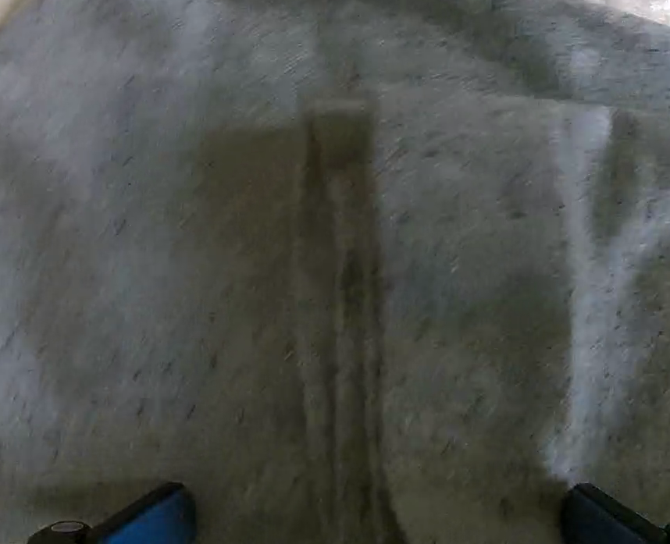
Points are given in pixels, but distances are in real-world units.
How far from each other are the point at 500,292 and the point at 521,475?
40 mm

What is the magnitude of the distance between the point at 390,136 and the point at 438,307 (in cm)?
4.4

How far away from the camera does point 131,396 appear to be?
132 millimetres

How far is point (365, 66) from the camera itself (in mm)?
159

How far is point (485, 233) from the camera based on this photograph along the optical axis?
13.1cm

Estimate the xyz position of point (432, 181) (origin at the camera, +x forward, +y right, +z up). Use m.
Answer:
(0.136, 0.022, 0.021)

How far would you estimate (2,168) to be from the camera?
157mm

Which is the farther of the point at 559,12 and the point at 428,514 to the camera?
the point at 559,12

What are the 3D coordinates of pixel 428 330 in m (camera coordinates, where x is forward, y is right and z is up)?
(0.127, 0.020, -0.013)

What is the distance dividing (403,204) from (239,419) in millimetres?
61

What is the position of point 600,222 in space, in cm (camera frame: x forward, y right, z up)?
(13.4, 6.4, 1.4)

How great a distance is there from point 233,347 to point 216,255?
2.3 centimetres

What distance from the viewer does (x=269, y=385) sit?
0.428 ft

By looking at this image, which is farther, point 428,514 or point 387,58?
point 387,58

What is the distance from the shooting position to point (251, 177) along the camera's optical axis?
147 mm

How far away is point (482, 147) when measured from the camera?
139mm

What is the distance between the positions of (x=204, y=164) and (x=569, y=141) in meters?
0.09

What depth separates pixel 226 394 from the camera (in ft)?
0.43

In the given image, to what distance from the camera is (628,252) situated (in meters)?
0.13
